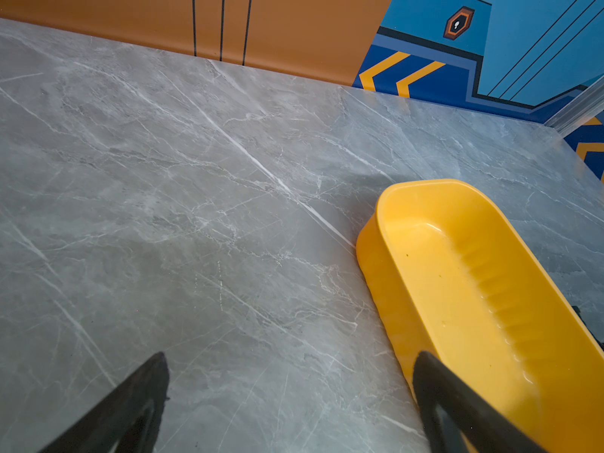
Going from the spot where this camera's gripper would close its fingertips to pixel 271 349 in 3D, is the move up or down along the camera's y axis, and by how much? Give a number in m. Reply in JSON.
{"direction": "down", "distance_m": 0.042}

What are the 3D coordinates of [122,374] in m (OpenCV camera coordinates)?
(-0.120, 0.093, 0.168)

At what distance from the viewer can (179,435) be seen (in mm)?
163

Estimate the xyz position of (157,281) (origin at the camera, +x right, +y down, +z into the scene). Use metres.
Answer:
(-0.116, 0.041, 0.201)

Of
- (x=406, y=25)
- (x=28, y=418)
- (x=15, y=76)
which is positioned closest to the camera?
(x=28, y=418)

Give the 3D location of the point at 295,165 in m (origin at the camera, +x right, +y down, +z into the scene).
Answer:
(-0.009, -0.069, 0.308)

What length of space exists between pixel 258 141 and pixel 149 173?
126 mm

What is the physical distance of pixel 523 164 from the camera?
1.615ft

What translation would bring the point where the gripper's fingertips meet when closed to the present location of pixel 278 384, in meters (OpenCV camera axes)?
(-0.015, 0.063, 0.099)

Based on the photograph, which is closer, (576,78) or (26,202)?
(26,202)

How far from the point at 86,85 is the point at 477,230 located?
0.461m

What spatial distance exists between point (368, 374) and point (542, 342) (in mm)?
179

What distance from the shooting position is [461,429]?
0.243 ft

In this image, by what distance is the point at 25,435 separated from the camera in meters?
0.142

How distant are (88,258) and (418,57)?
0.552 m

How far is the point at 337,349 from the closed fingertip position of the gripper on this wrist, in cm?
13.9

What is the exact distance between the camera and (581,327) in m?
0.229

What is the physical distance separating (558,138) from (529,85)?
15.0 cm

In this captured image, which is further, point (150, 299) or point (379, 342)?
point (379, 342)

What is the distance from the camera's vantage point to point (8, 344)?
0.157 m

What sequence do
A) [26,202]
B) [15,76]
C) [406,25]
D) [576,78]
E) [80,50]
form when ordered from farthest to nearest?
1. [576,78]
2. [406,25]
3. [80,50]
4. [15,76]
5. [26,202]

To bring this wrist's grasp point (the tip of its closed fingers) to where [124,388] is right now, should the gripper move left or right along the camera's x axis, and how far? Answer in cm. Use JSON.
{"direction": "left", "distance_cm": 4.8}

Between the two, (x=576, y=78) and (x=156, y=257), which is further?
(x=576, y=78)

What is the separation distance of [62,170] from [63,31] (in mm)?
207

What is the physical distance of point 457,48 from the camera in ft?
1.508

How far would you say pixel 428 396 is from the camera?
89mm

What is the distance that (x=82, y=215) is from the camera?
0.677 ft
